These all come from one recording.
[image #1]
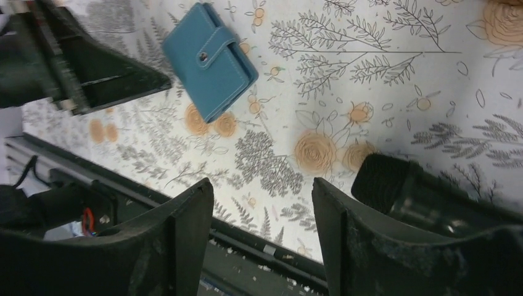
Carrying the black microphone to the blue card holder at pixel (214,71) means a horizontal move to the left in the frame.
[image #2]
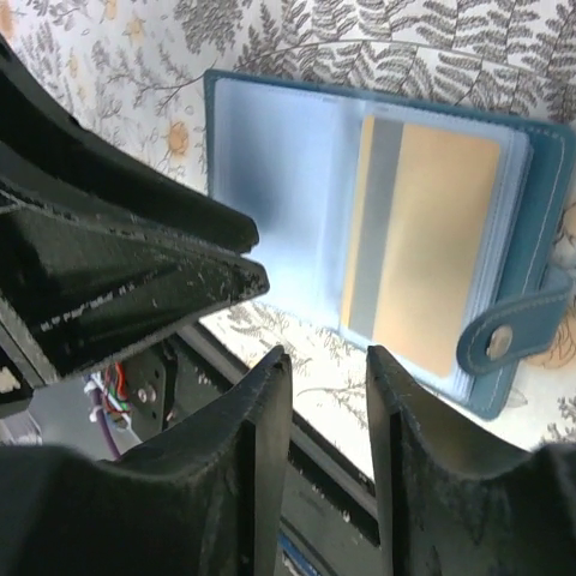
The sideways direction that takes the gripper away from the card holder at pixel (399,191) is left.
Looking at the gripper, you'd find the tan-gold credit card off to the right in this shot.
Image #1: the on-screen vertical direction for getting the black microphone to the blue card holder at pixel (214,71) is up
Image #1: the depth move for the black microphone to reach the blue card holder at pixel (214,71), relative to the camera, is farther
